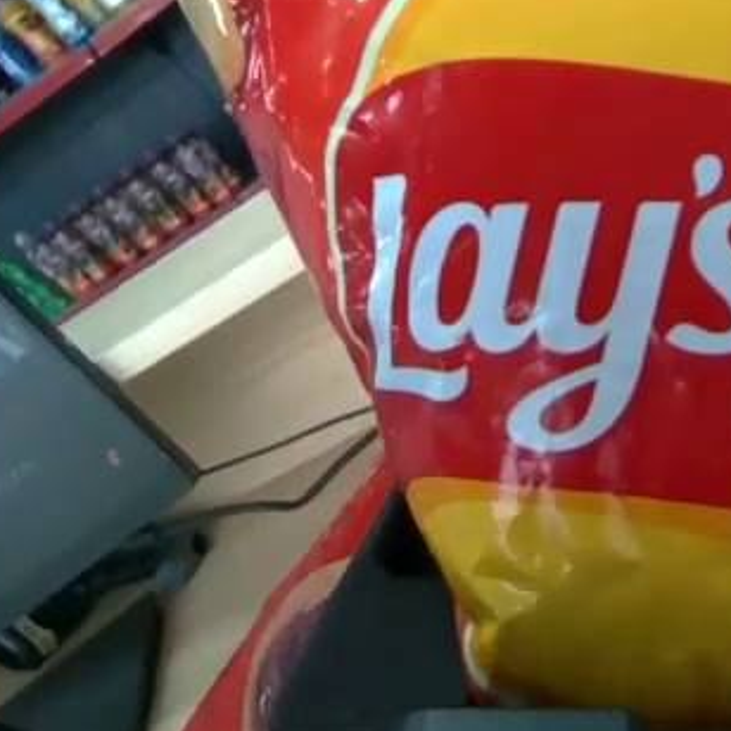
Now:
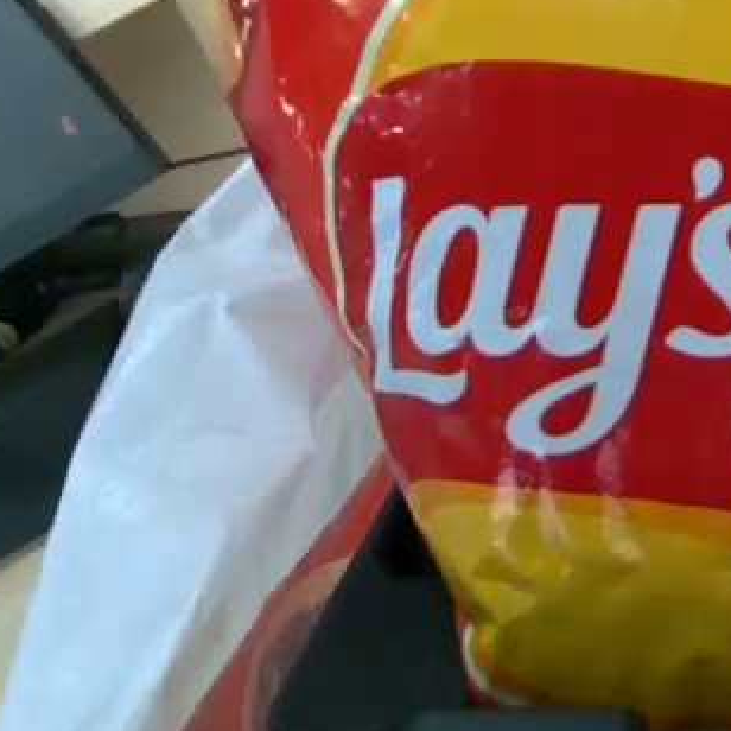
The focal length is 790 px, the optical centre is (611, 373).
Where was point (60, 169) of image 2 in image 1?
[105, 497]
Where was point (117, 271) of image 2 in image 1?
[153, 565]
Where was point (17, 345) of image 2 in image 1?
[55, 649]
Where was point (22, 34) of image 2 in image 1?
[75, 389]
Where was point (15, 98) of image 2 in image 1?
[67, 442]
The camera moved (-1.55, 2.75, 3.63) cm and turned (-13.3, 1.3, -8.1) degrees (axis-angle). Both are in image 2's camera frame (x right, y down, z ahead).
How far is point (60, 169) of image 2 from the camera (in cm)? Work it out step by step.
Same point in image 1: (105, 497)
Lens distortion: small
With the camera's turn undone = (105, 497) rotated by (13.3, -1.3, 8.1) degrees = (79, 239)
Shift in y = 239 - 169 = 70 px
Pixels from centre = 239 - 373 = -134 px
Depth = (focal length * move down - pixels from centre * move ahead) / shift = (790 * 2.75 - (-134) * 3.63) / 70 = (2172.5 - (-486.42)) / 70 = 2658.92 / 70 = 38.0 cm
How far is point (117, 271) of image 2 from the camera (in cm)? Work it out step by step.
Same point in image 1: (153, 565)
Lens distortion: small
With the camera's turn undone = (153, 565) rotated by (13.3, -1.3, 8.1) degrees = (128, 313)
Shift in y = 313 - 271 = 42 px
Pixels from centre = 313 - 373 = -60 px
Depth = (focal length * move down - pixels from centre * move ahead) / shift = (790 * 2.75 - (-60) * 3.63) / 42 = (2172.5 - (-217.8)) / 42 = 2390.3 / 42 = 56.9 cm
